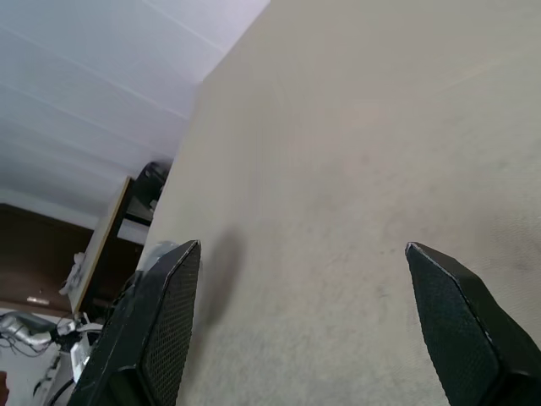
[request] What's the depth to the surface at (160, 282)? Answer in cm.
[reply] about 7.8 cm
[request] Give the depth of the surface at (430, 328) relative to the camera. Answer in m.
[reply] about 0.088 m
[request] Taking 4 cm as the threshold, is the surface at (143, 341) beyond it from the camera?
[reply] yes
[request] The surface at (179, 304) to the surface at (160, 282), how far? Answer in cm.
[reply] about 0.9 cm
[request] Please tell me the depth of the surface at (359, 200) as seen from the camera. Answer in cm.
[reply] about 21.8 cm
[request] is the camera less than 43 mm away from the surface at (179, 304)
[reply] no
